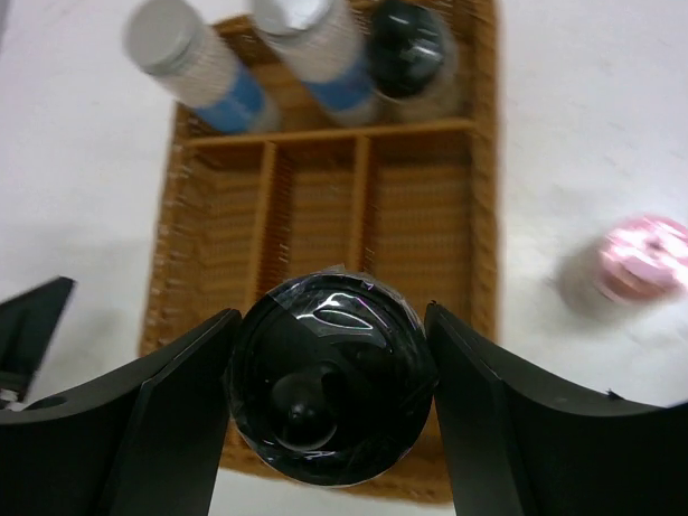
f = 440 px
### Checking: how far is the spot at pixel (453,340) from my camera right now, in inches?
4.3

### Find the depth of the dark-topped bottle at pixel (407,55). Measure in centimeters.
28.6

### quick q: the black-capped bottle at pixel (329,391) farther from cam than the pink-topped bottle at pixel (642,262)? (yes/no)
No.

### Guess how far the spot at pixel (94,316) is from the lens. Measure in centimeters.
48.2

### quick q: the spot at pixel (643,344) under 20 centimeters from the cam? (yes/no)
No.

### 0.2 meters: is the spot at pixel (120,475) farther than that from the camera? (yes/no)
No.

